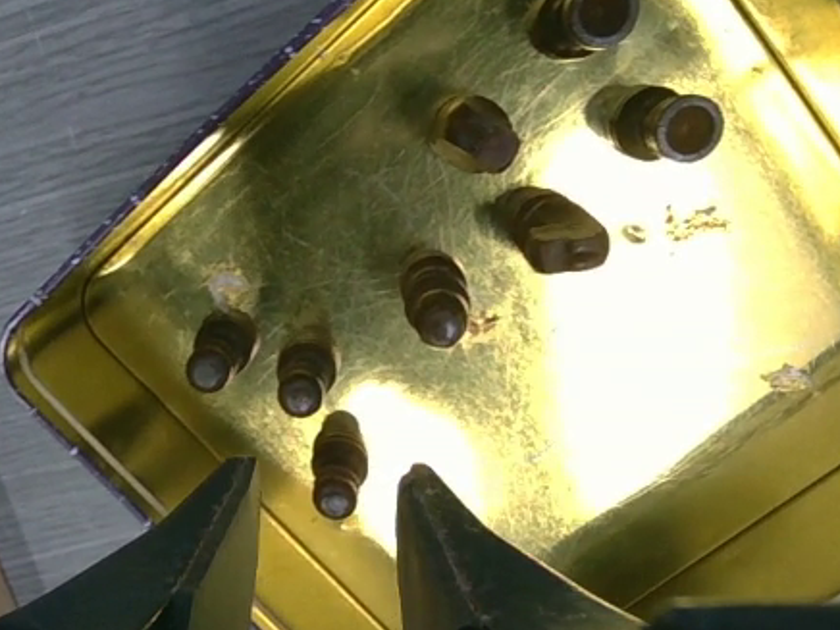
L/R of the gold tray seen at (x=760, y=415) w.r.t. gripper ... right
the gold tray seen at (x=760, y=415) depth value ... 21.9 cm
